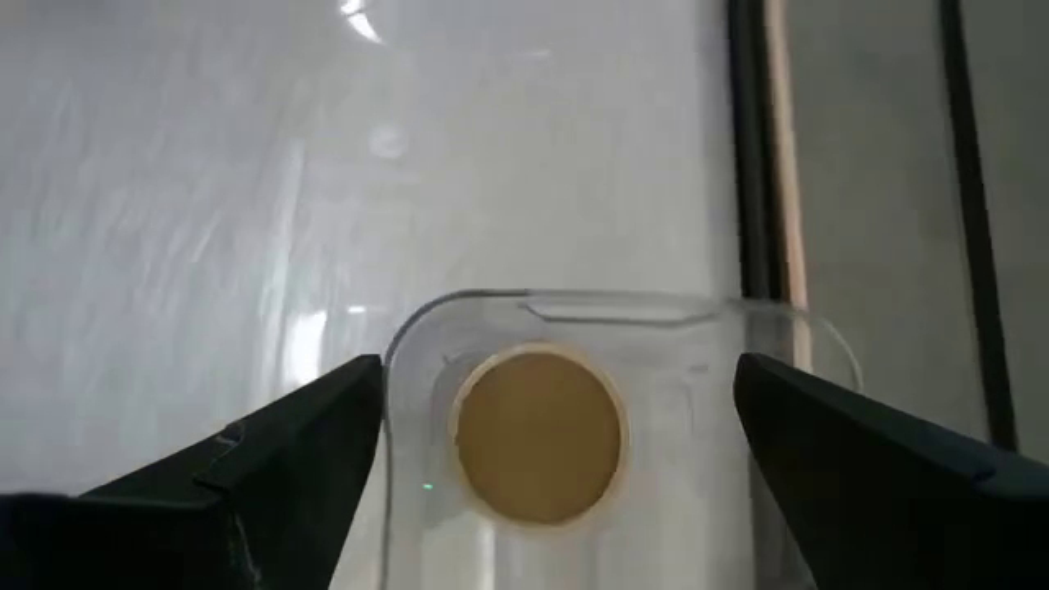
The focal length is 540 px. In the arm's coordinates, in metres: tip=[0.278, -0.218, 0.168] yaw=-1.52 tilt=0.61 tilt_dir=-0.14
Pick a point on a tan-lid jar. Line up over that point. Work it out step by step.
Tan-lid jar: at (540, 433)
Spot straight below the gripper: (527, 398)
Offset right in the picture ≈ 0.004 m
Offset up in the picture ≈ -0.010 m
Picture right, in the arm's axes = (cos(yaw), sin(yaw)) = (cos(-1.52), sin(-1.52)) = (0.051, -0.999)
Picture up, in the arm's axes = (-sin(yaw), cos(yaw)) = (0.999, 0.051)
Move = offset right * picture right + offset up * picture up = 0.004 * (0.051, -0.999) + (-0.010) * (0.999, 0.051) = (-0.010, -0.005) m
New position = tip + move = (0.278, -0.218) + (-0.010, -0.005) = (0.268, -0.223) m
Distance to move = sqrt((-0.010)^2 + (-0.005)^2) = 0.011 m
Lined up before the move (within 0.02 m)? 0.011 < 0.02, so yes
